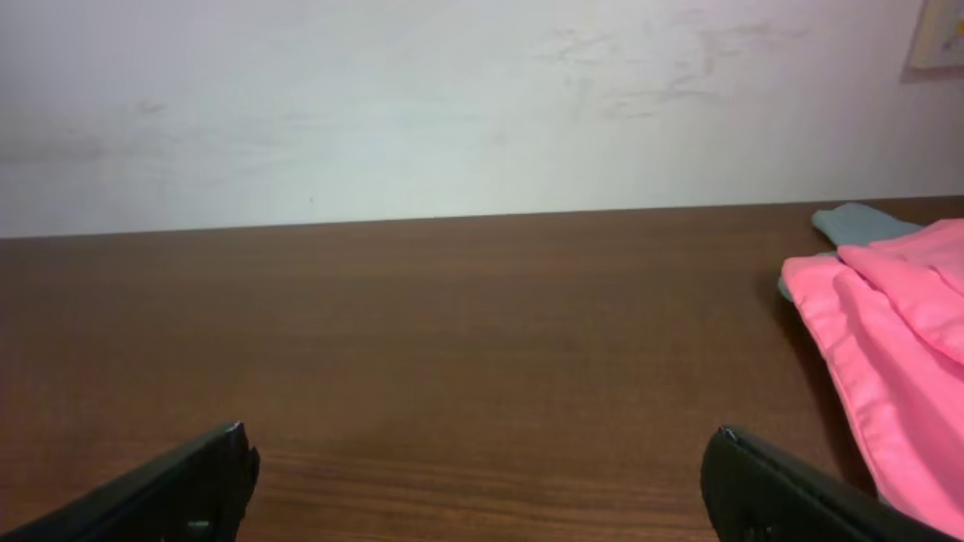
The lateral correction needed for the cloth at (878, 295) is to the right.
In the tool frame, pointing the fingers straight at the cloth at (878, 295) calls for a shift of 280 millimetres to the right and 86 millimetres down.
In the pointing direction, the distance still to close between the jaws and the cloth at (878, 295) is 231 millimetres.
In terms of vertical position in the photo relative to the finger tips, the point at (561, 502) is further down.
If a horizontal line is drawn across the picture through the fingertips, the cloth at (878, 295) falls above it.
